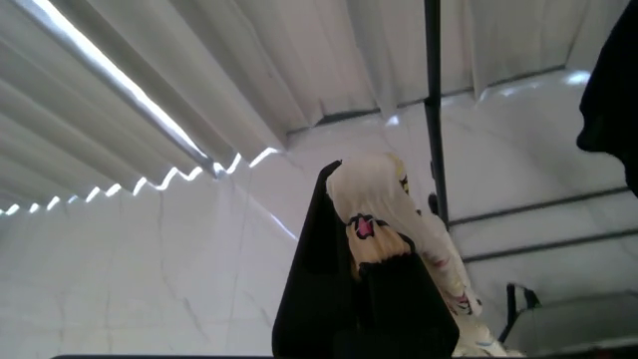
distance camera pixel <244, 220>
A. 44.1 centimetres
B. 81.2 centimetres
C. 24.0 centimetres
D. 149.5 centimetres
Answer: D
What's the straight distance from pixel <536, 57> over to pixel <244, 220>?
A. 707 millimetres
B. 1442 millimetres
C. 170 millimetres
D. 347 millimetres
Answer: B
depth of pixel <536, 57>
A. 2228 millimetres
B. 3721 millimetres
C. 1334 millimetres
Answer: C
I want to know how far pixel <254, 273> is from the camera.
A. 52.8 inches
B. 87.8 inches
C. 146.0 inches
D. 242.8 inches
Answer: A
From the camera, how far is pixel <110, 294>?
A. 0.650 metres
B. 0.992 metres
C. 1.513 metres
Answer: C
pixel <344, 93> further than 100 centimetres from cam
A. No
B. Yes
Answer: B
